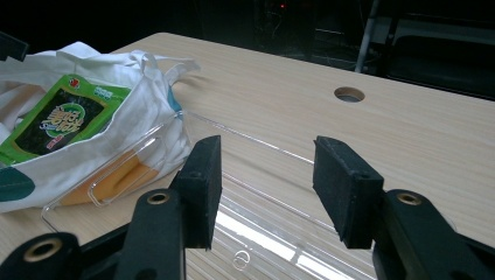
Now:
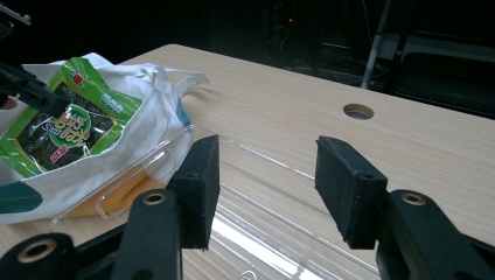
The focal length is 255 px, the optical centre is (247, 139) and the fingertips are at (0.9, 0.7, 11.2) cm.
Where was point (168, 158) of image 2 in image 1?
[160, 144]
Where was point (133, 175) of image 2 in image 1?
[125, 161]
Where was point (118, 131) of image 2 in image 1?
[109, 116]
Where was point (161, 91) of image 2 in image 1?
[151, 79]
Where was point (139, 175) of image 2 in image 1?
[131, 161]
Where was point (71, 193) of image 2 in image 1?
[64, 179]
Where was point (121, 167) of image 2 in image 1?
[113, 153]
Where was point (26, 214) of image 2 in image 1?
[18, 201]
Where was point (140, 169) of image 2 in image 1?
[132, 155]
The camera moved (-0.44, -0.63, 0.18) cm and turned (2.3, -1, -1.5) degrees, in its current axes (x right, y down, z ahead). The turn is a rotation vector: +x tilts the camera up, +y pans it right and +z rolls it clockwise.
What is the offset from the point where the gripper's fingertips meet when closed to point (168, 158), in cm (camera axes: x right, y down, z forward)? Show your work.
Same point in image 1: (160, 144)
Lens distortion: small
Without the rotation = (160, 144) rotated by (-2.3, 1, 1.5) degrees = (165, 152)
Parallax in y = 152 - 158 = -6 px, too small to triangulate
Estimated depth ≈ 28.5 cm
Right of the camera = (x - centre x) · depth / focal length = (168 - 247) · 28.5 / 255 = -8.8 cm
Down from the camera = (y - centre y) · depth / focal length = (158 - 139) · 28.5 / 255 = 2.1 cm
From the fingertips = (right, down, depth) - fingertips = (-8.8, 2.1, 28.5) - (0.9, 0.7, 11.2) = (-9.7, 1.4, 17.3) cm
Between the fingers? no
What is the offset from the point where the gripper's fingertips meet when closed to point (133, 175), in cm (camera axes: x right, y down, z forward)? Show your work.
Same point in image 1: (125, 161)
Lens distortion: small
Without the rotation = (125, 161) rotated by (-2.3, 1, 1.5) degrees = (129, 168)
Parallax in y = 168 - 175 = -7 px, too small to triangulate
Estimated depth ≈ 25.4 cm
Right of the camera = (x - centre x) · depth / focal length = (133 - 247) · 25.4 / 255 = -11.4 cm
Down from the camera = (y - centre y) · depth / focal length = (175 - 139) · 25.4 / 255 = 3.6 cm
From the fingertips = (right, down, depth) - fingertips = (-11.4, 3.6, 25.4) - (0.9, 0.7, 11.2) = (-12.3, 2.9, 14.2) cm
Between the fingers? no
